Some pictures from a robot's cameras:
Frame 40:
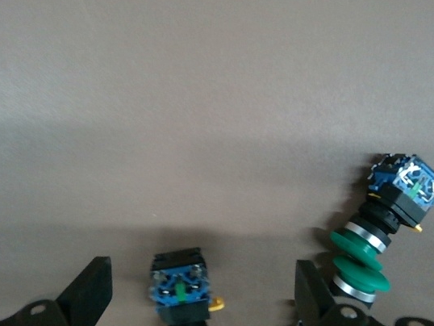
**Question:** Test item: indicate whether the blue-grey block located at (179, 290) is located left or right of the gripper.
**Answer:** Left

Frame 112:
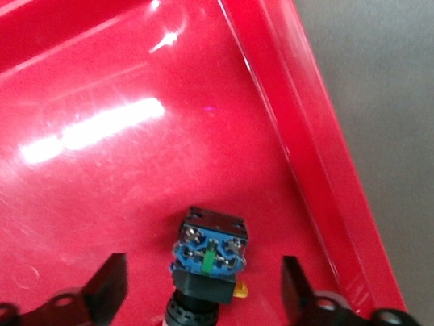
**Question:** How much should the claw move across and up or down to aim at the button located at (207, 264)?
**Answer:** Right by 0.002 m, up by 0.012 m

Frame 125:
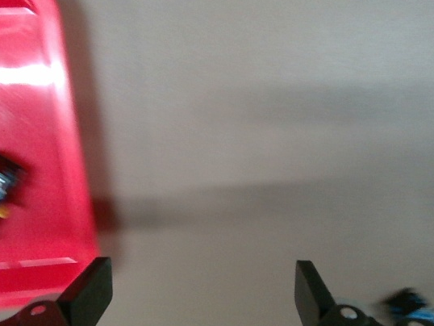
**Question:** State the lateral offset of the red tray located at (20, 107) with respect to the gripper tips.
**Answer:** Left by 0.156 m

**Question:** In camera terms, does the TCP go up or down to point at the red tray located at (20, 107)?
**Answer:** Up

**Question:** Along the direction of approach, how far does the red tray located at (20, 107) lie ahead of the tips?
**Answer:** Around 0.097 m

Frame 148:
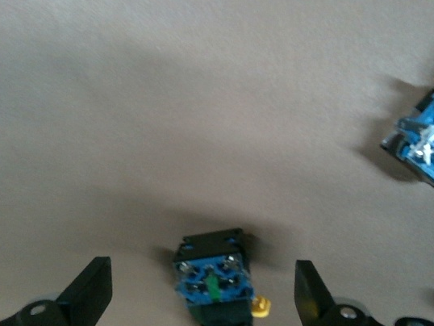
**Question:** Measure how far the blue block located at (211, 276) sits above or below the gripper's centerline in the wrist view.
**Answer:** Up by 0.009 m

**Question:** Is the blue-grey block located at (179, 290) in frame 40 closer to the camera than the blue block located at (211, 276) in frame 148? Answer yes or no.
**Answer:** No

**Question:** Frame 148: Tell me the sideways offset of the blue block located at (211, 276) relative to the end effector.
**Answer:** Right by 0.005 m

